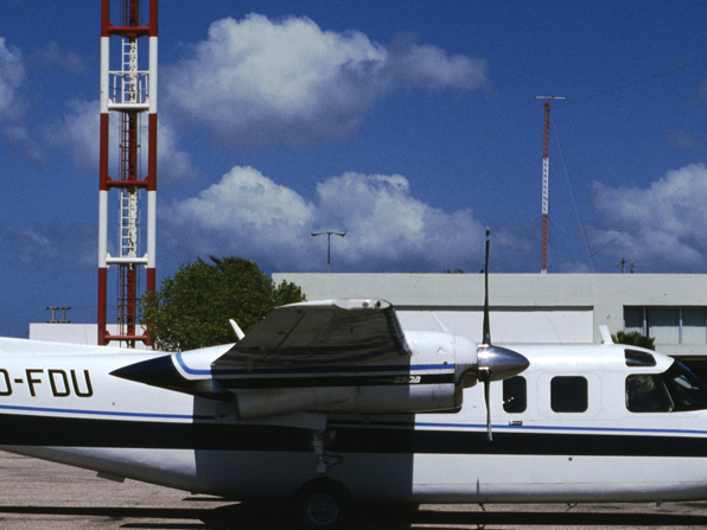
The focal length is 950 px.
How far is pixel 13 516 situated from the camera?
13.1 m

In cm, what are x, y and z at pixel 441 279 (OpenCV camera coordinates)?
(533, 96, 5908)

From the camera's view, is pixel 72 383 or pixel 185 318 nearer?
pixel 72 383

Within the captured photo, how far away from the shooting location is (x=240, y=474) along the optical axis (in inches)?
481

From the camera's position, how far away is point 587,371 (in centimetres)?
1280

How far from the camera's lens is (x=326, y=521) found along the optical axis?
1182cm

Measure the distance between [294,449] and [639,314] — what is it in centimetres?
5174

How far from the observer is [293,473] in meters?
12.2

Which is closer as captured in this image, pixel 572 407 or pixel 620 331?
pixel 572 407

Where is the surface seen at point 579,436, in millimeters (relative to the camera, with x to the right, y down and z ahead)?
(2919, 2252, 12511)

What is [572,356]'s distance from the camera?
510 inches

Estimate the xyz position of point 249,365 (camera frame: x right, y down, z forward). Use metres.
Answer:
(-1.28, 1.25, 11.59)

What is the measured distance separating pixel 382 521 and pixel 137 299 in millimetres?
34411

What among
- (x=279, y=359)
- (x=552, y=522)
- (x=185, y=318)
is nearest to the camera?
(x=279, y=359)

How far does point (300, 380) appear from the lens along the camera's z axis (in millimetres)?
11713

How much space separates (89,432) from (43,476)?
7.79 m

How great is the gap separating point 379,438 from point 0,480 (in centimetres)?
931

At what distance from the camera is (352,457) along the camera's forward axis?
12145mm

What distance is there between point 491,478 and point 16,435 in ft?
20.9

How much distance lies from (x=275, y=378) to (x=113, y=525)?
3192 mm

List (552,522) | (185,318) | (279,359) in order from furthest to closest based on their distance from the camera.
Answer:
(185,318)
(552,522)
(279,359)

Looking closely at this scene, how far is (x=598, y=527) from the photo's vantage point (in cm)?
1319
